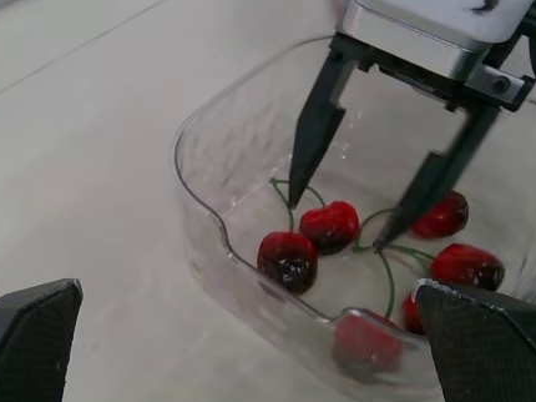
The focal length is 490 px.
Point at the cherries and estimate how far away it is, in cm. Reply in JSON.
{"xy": [329, 224], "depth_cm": 25.0}
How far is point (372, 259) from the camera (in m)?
0.253
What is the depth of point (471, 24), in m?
0.124
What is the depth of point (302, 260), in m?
0.236
